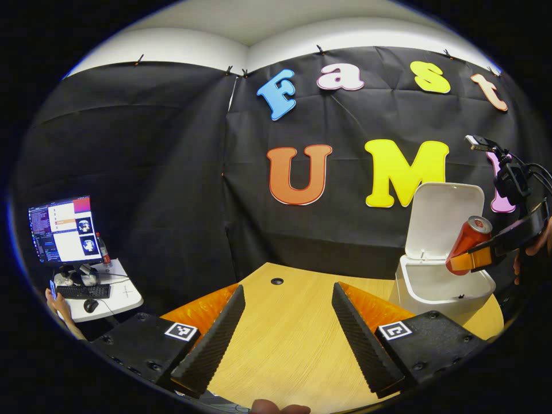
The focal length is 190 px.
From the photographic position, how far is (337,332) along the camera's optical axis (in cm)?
34.4

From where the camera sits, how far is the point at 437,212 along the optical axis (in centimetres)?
24.0

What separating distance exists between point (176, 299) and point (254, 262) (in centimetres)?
44.4

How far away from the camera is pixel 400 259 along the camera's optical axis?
293 mm

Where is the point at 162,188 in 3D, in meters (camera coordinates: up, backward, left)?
(0.085, -0.648, 0.464)

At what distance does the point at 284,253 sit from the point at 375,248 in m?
0.390

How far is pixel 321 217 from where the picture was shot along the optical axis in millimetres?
686

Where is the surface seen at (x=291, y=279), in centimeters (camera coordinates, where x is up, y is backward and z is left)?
(-30.6, -63.4, -5.4)

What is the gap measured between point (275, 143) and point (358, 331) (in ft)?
2.639

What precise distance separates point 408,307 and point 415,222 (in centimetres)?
17.8

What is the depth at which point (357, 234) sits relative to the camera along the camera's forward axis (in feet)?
2.032

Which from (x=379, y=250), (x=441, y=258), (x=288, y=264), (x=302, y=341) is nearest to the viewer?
(x=441, y=258)

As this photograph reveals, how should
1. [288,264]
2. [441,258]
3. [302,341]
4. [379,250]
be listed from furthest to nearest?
[288,264], [379,250], [302,341], [441,258]

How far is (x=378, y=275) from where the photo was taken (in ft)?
1.943

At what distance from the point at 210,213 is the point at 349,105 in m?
0.797

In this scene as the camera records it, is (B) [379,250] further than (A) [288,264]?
No

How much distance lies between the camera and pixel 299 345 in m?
0.313

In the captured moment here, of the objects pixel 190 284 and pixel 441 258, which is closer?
pixel 441 258

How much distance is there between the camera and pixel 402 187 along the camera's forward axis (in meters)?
0.519

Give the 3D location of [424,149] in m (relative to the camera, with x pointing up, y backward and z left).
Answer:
(0.235, -0.458, -0.506)

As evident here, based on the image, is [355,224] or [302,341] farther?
[355,224]

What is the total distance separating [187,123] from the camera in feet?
2.291

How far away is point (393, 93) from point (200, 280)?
1.247 metres
